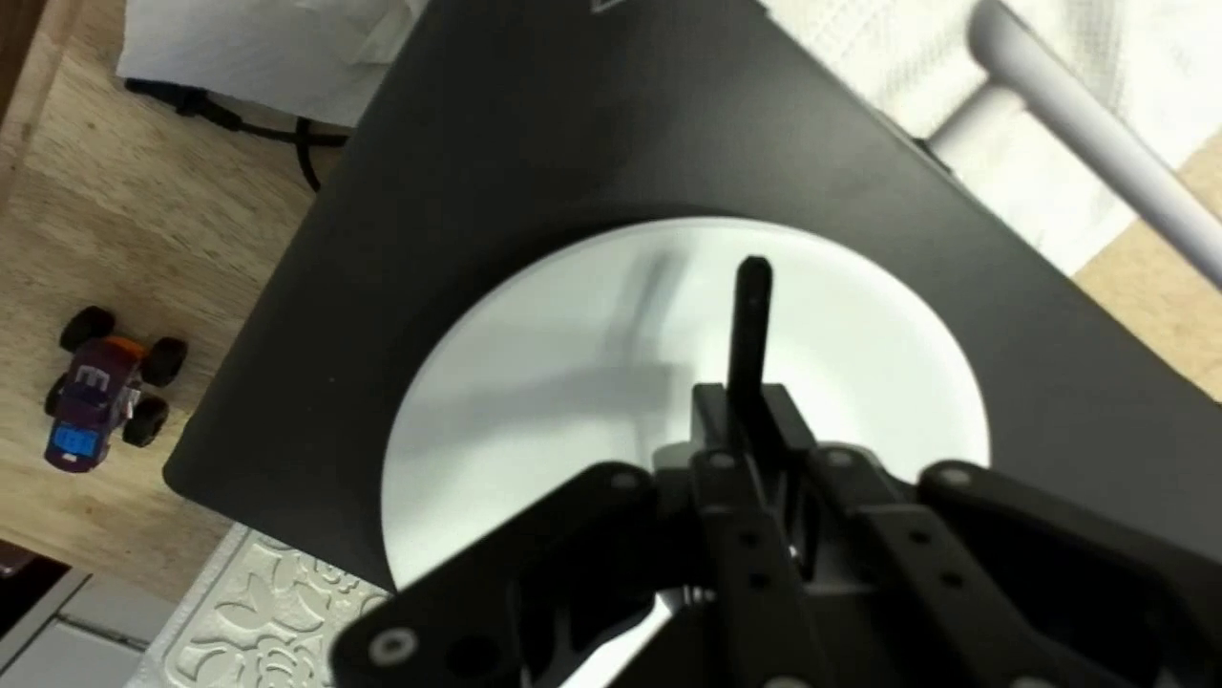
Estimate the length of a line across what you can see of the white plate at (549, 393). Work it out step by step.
Real size ≈ 14.2 cm
Edge pixels: (391, 433), (937, 319)
Size in pixels = √((937 - 391)² + (433 - 319)²) = 558 px
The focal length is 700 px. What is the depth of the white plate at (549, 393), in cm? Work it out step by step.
Depth = focal length × real size / size in pixels = 700 × 14.2 / 558 = 17.8 cm
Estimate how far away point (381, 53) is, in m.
0.329
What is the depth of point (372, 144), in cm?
17.3
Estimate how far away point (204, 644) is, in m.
0.311
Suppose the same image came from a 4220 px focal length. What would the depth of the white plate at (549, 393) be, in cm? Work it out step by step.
Depth = focal length × real size / size in pixels = 4220 × 14.2 / 558 = 107.4 cm
